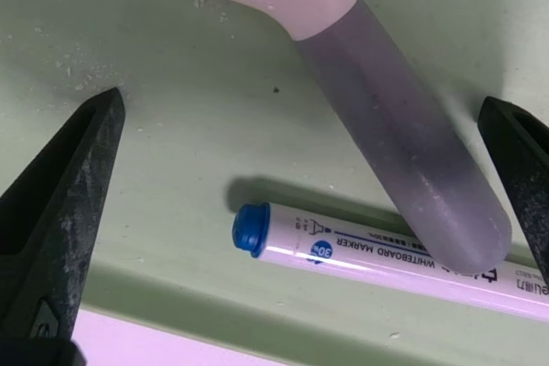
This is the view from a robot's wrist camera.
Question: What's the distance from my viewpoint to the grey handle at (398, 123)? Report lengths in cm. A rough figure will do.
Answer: 11 cm.

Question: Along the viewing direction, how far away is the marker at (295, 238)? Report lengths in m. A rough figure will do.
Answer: 0.13 m.

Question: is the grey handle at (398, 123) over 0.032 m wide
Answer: No.

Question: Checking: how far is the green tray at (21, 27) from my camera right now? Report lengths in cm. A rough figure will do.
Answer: 11 cm.

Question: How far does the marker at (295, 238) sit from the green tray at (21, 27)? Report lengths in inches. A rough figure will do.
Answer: 3 in.

